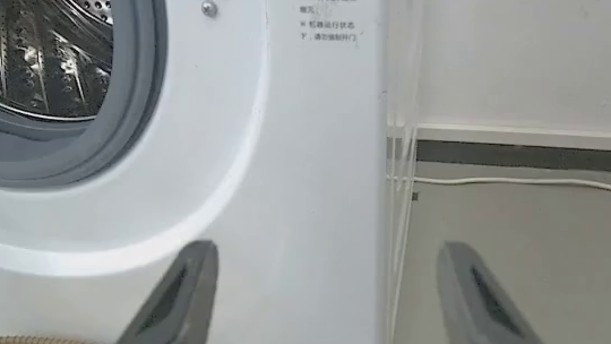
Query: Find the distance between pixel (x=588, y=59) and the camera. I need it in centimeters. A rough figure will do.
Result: 80 centimeters
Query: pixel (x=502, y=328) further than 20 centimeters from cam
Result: No
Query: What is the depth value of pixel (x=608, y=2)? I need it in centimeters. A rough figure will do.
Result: 75 centimeters
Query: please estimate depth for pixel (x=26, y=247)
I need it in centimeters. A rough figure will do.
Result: 49 centimeters
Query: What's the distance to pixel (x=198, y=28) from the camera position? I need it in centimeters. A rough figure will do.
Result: 33 centimeters
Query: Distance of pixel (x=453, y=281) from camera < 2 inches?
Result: No
